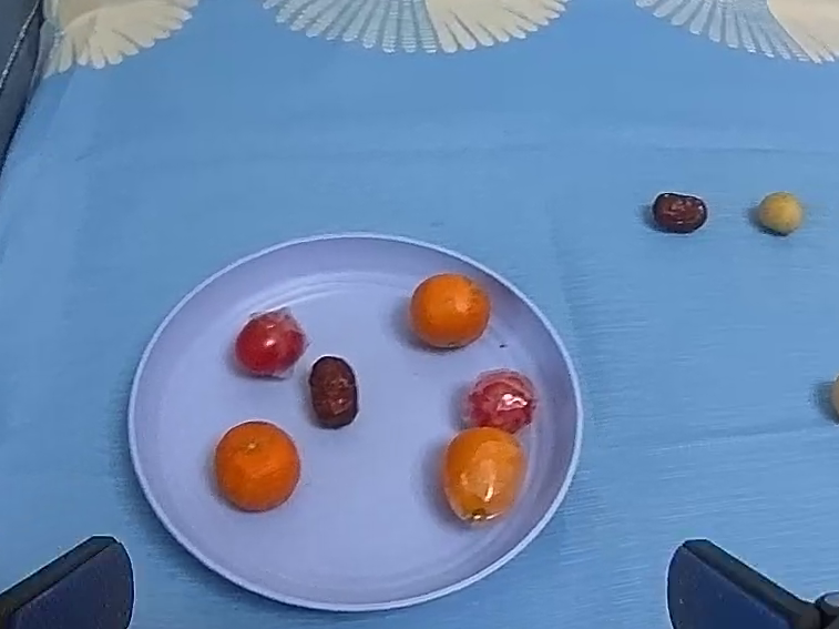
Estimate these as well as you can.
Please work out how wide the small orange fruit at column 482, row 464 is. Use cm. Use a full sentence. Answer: In reality, the small orange fruit at column 482, row 464 is 3.4 cm wide.
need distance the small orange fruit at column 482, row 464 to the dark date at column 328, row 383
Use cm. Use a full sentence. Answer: Measured point to point, the small orange fruit at column 482, row 464 and the dark date at column 328, row 383 are 8.1 cm apart.
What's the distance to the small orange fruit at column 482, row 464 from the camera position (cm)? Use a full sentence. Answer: In camera coordinates, the small orange fruit at column 482, row 464 has a depth of 33.1 cm.
